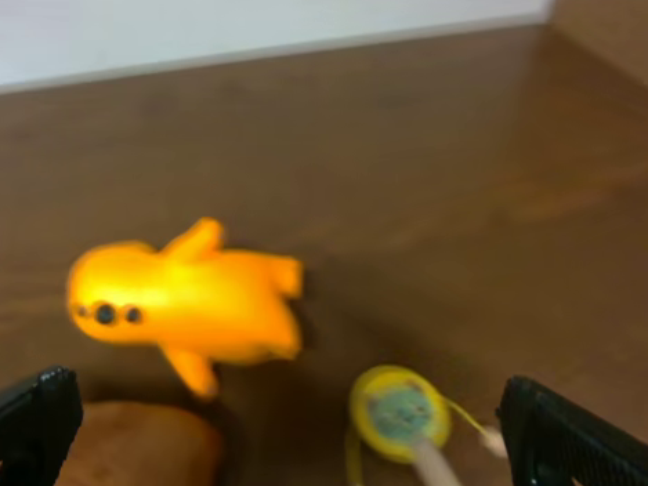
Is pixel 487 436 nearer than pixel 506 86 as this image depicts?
Yes

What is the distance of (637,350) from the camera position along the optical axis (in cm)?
30.7

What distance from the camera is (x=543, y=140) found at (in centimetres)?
46.4

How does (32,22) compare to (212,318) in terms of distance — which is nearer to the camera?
(212,318)

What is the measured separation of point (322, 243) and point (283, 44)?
339 mm

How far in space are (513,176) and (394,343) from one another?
0.217 m

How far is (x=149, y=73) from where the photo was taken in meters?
0.526

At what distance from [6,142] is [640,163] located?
619mm

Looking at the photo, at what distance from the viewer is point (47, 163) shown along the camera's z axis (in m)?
0.407

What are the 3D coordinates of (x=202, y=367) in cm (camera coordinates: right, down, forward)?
(-7.3, 7.5, 26.2)

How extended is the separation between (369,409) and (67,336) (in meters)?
0.204

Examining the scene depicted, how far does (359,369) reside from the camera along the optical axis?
28.6cm

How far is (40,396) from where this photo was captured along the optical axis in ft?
0.264

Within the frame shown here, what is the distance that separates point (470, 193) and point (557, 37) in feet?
1.207

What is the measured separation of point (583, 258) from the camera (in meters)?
0.358

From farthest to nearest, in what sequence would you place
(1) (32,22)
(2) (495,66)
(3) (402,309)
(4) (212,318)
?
(2) (495,66) > (1) (32,22) > (3) (402,309) > (4) (212,318)

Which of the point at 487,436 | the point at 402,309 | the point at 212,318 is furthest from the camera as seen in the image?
the point at 402,309

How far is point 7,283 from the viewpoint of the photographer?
0.314 meters

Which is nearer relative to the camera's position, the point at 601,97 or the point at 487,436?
the point at 487,436

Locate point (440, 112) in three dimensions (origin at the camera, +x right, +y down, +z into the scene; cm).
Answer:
(12.3, -13.9, 49.0)

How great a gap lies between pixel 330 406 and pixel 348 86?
37.5 cm

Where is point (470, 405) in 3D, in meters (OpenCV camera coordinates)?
(0.086, 0.097, 0.274)

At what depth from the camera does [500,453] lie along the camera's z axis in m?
0.256
